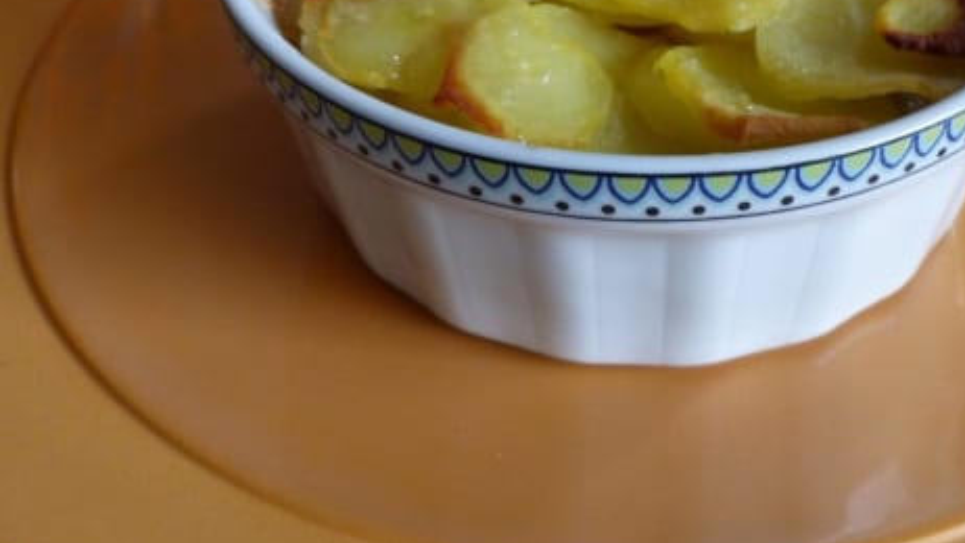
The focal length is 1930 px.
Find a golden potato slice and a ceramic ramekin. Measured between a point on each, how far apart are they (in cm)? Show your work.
Golden potato slice: at (752, 99), depth ≈ 30.9 cm
Ceramic ramekin: at (640, 209), depth ≈ 28.6 cm
Gap across the image ≈ 2.5 cm
Depth gap = 30.9 − 28.6 = 2.3 cm
Distance = √(gap across the image² + depth gap²) = √(2.5² + 2.3²) = 3.4 cm
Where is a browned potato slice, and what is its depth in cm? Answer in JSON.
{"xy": [849, 19], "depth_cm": 32.3}
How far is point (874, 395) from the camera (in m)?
0.32
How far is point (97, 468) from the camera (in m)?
0.29
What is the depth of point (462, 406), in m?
0.31
